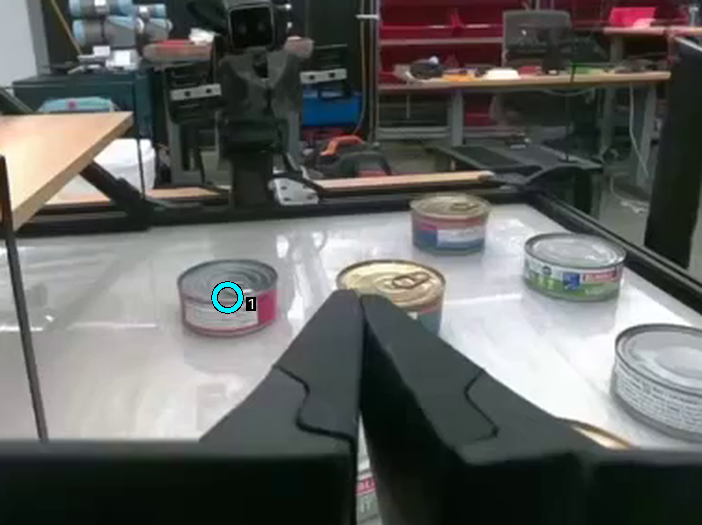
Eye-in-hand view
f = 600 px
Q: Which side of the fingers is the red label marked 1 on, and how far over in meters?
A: The off-center distance of the red label marked 1 from the gripper centerline is 0.073 m to the left.
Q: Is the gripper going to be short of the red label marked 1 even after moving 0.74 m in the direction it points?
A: nope
